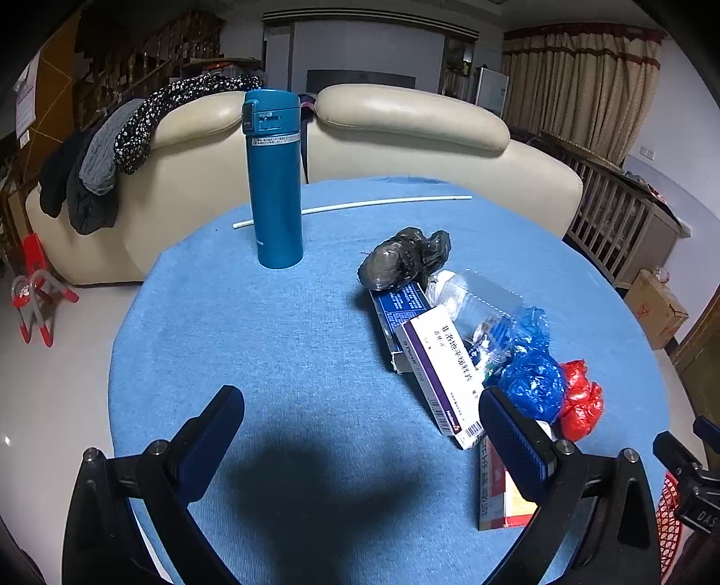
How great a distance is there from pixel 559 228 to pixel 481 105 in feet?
12.73

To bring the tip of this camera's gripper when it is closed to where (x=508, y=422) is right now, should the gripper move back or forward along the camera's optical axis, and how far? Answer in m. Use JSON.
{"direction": "back", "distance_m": 0.049}

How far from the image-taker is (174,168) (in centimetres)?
60.3

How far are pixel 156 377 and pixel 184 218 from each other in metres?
0.70

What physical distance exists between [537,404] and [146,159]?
1024 mm

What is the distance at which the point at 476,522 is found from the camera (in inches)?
6.04

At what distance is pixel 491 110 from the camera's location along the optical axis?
3.11 metres

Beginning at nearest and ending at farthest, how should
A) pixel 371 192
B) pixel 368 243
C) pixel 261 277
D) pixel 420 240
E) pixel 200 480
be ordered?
pixel 200 480
pixel 420 240
pixel 261 277
pixel 368 243
pixel 371 192

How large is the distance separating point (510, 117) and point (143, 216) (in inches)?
176.26

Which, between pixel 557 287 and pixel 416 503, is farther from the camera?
pixel 557 287

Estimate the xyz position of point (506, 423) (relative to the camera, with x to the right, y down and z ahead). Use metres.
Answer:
(0.052, 0.041, 0.083)

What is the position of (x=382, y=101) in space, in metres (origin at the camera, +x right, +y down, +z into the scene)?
(0.057, -0.499, 0.526)

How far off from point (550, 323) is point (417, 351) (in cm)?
24.8

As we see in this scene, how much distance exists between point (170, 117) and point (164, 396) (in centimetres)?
77.5

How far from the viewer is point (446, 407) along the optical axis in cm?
20.4

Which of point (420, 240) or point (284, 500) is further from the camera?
point (420, 240)

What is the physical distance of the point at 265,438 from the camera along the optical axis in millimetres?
199

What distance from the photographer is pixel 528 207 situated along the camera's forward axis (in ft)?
2.29

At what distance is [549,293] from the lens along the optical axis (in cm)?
37.2

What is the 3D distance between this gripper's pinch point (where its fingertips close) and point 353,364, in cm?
13.1

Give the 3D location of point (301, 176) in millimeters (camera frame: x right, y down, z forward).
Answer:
(-155, -360, 679)

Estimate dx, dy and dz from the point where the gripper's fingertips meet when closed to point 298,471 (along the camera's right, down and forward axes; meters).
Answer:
(-0.046, 0.090, 0.052)

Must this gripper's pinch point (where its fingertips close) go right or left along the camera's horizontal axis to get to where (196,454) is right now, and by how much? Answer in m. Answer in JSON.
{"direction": "left", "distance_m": 0.049}

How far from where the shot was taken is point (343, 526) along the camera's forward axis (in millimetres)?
153

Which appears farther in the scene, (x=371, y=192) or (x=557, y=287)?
(x=371, y=192)

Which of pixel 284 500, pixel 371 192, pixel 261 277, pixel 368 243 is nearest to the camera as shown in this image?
pixel 284 500

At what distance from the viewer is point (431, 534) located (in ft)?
0.49
